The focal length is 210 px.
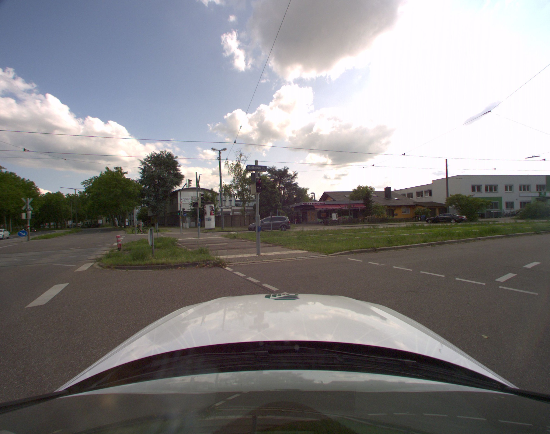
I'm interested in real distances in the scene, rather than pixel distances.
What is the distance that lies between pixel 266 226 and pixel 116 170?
119ft

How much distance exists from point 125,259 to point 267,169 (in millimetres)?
6202

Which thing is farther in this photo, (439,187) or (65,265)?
(439,187)

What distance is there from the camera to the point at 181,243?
43.3ft

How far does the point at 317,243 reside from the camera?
1037cm

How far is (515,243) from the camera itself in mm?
9063

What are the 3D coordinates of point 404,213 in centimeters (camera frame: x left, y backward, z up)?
(-2741, -4478, 49)

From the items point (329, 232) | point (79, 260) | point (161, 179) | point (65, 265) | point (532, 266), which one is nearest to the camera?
point (532, 266)

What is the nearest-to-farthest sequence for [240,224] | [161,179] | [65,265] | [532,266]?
1. [532,266]
2. [65,265]
3. [240,224]
4. [161,179]

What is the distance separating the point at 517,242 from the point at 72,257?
20.3 metres

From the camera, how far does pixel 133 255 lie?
844cm

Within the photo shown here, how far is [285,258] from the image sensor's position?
7204 millimetres

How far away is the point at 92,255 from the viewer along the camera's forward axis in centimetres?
981

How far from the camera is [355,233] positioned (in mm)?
16517

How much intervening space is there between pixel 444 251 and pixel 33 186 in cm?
9795

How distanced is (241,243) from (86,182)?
226 ft

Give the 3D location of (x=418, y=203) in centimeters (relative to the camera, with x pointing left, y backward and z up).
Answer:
(-3022, -4441, 269)

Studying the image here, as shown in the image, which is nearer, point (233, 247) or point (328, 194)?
point (233, 247)

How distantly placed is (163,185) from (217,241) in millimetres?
43412

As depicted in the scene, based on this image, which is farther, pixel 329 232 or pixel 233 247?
pixel 329 232

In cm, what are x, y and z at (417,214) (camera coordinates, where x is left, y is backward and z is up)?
(-2640, -3907, 21)

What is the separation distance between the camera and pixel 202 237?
1670 centimetres

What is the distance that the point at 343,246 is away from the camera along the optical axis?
8.68 m
